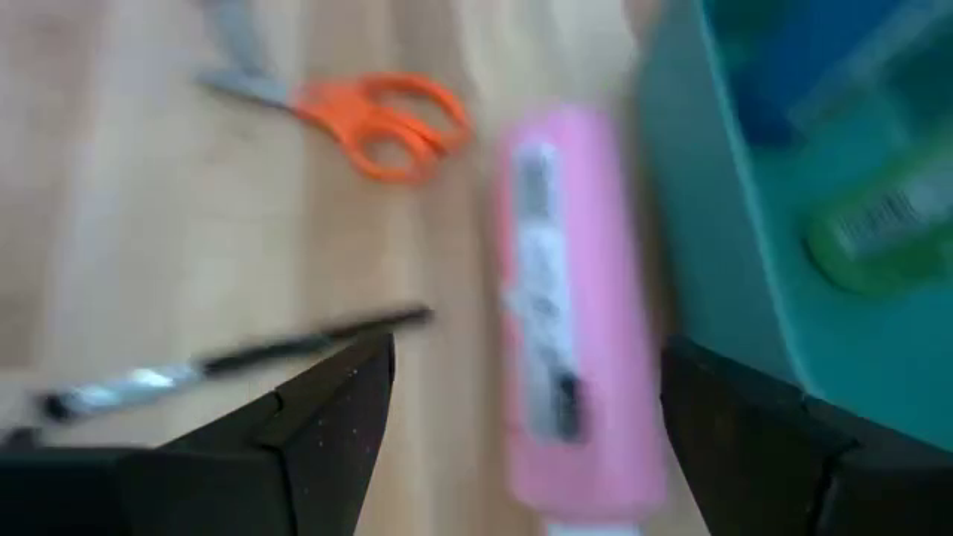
### What's the along-axis gap between the gripper tips and the teal basket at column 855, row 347?
1. 15.3 centimetres
2. 27.1 centimetres
3. 8.7 centimetres
3

### Should the TCP slide left or right to align with the teal basket?
1. right
2. left
1

